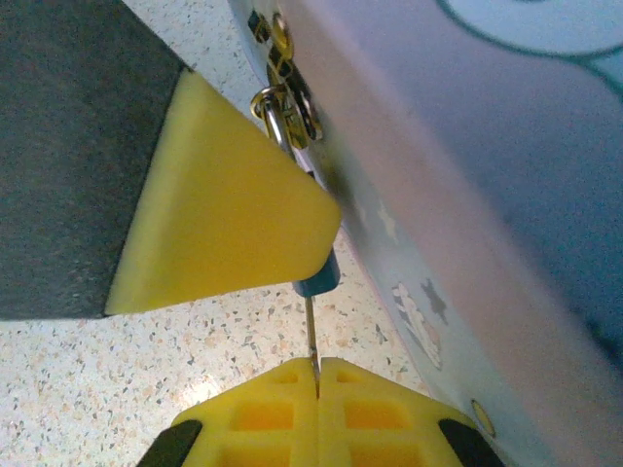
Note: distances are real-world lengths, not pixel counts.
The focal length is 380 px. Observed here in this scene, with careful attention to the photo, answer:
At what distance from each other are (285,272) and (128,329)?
13.4 centimetres

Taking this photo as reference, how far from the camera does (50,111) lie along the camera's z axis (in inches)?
1.83

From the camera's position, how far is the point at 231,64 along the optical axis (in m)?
0.20

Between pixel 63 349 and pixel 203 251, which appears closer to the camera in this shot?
pixel 203 251

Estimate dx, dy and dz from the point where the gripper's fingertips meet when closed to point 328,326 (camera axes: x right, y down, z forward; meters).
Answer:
(0.004, -0.002, 0.047)

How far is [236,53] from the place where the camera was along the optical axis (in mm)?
202

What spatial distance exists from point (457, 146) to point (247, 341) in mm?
130

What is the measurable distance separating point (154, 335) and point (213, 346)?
3.2cm

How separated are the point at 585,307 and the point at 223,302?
0.14 metres

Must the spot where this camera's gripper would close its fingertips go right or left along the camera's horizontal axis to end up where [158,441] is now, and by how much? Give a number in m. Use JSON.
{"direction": "left", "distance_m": 0.026}

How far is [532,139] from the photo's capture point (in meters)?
0.04

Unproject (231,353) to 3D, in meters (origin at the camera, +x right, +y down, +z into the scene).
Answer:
(-0.032, 0.046, 0.151)

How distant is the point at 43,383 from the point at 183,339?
0.267ft

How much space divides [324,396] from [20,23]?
0.07 metres

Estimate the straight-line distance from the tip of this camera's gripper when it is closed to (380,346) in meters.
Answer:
0.04

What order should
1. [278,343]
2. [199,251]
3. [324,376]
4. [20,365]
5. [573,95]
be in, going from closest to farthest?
1. [573,95]
2. [199,251]
3. [324,376]
4. [278,343]
5. [20,365]

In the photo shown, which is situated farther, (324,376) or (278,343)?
(278,343)

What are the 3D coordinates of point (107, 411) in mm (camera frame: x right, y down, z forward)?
(-89, 75, 163)

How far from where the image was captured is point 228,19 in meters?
0.21

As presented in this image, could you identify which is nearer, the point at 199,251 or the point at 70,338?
the point at 199,251

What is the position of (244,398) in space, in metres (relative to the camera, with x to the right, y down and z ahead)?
(-0.013, 0.031, 0.072)

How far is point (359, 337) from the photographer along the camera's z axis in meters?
0.14

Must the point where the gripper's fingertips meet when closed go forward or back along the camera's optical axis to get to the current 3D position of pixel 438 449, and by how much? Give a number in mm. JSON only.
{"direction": "back", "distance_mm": 37}

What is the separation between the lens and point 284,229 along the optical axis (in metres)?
0.07

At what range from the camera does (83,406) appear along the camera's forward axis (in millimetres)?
168

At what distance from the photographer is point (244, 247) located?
0.06 m

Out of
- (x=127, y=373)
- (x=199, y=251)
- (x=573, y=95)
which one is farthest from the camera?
(x=127, y=373)
